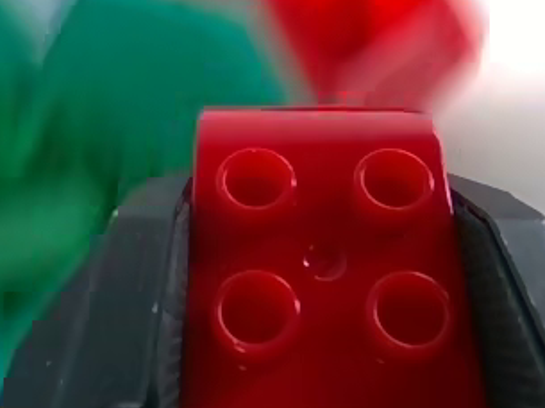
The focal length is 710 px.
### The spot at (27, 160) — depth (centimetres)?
The depth is 22.6 centimetres.

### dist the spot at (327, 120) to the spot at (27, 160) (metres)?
Roughly 0.156 metres.

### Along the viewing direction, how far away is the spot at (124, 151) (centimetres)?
Looks like 22.9 centimetres.

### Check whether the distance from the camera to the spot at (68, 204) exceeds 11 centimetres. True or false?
true

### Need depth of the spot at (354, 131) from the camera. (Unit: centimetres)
The depth is 9.4 centimetres.

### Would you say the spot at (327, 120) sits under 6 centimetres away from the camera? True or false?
false

